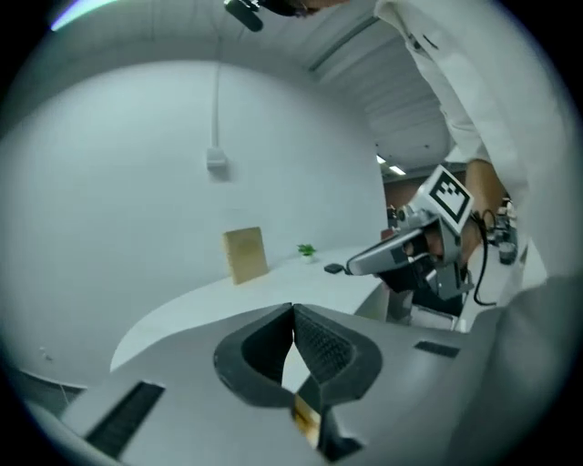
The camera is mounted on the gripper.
(1) Where along the depth axis is the surface at x=202, y=164, counting from the camera?
Solution: 22.9 inches.
(2) Work out how far the surface at x=315, y=236 is from the camera's viewpoint.
Solution: 38.8 inches.
(3) distance from the surface at x=372, y=120 to the surface at x=285, y=118?
Solution: 93.1 inches.
(4) How far into the scene is the surface at x=285, y=118, counting from the camera?
Solution: 32.7 inches.
